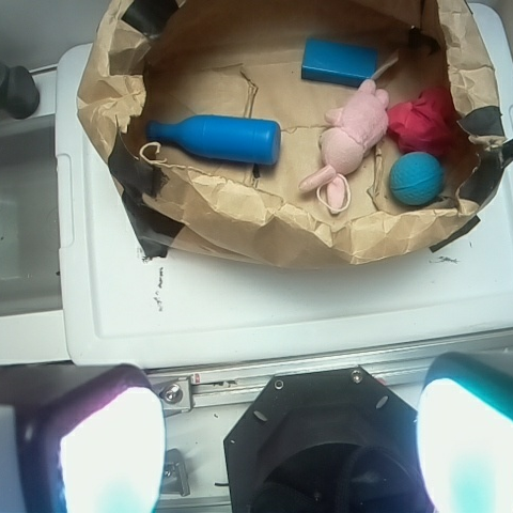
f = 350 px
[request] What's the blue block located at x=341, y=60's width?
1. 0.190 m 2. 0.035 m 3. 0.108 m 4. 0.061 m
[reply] 2
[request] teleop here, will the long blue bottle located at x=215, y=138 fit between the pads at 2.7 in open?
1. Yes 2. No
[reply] 1
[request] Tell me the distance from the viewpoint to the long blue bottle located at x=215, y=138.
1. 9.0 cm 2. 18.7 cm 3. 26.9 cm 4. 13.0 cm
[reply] 3
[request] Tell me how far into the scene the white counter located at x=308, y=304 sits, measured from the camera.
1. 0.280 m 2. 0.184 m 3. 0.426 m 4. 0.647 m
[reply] 1
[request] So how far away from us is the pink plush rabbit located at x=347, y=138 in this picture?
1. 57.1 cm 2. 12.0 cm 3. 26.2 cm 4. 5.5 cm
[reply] 3
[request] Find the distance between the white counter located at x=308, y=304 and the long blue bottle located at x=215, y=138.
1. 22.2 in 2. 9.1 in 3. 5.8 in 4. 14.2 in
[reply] 3
